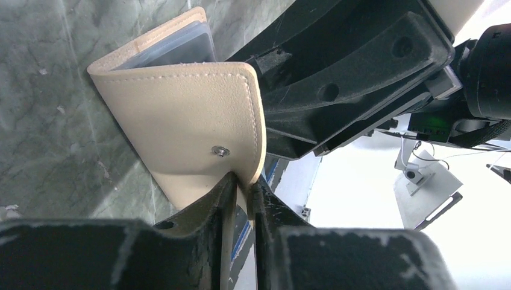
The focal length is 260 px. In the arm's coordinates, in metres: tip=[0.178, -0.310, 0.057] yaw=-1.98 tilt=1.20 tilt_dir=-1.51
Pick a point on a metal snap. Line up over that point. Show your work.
Metal snap: pixel (220, 150)
Where the gripper would land: (168, 157)
Gap right in the image ≈ -0.017 m (as if seen from straight overhead; perspective puts the point's pixel right of the landing spot)
Gap up in the image ≈ 0.023 m
Image right, in the arm's axes = (cos(yaw), sin(yaw)) = (cos(-1.98), sin(-1.98)) = (-0.398, -0.917)
Image up, in the arm's axes = (-sin(yaw), cos(yaw)) = (0.917, -0.398)
Move = gap right × image right + gap up × image up = -0.017 × (-0.398, -0.917) + 0.023 × (0.917, -0.398) = (0.028, 0.006) m
New position = tip + move = (0.178, -0.310) + (0.028, 0.006) = (0.206, -0.304) m
Distance to move = √(0.028² + 0.006²) = 0.029 m
Lined up already (within 0.02 m)? 0.029 ≥ 0.02, so no
